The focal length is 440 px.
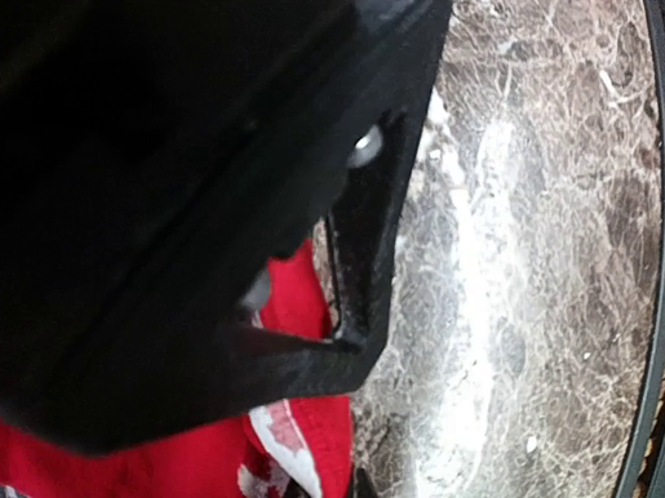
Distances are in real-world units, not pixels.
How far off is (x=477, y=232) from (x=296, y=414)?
80 mm

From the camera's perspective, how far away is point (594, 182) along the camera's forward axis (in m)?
0.133

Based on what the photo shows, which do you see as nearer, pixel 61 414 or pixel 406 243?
pixel 61 414

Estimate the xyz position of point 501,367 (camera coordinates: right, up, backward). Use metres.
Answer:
(0.052, -0.036, -0.126)

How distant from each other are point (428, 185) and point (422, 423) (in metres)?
0.072

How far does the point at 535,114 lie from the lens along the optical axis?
0.135 meters

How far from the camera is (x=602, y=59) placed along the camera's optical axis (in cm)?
13.9

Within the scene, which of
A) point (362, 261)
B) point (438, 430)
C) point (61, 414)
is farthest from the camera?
point (438, 430)

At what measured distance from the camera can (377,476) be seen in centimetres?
12.2

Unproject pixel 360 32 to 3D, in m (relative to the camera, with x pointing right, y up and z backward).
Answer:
(0.003, 0.020, -0.038)

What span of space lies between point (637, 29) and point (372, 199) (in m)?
0.172

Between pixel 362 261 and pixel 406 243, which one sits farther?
pixel 406 243

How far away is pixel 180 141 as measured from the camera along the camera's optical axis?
2.8 centimetres

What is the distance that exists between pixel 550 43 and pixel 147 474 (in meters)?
0.198

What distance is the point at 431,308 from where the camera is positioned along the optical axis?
0.128 meters

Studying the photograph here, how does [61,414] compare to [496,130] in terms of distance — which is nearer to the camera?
[61,414]

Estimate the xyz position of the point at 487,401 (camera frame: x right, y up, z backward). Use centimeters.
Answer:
(4.7, -4.7, -12.5)

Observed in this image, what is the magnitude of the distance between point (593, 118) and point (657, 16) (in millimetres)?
78

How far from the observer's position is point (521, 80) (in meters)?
0.137

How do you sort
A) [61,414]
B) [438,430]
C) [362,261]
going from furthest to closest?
[438,430] > [362,261] > [61,414]

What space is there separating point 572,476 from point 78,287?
157 mm

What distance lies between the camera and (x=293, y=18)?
0.032m

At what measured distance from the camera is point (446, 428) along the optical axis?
0.124 metres
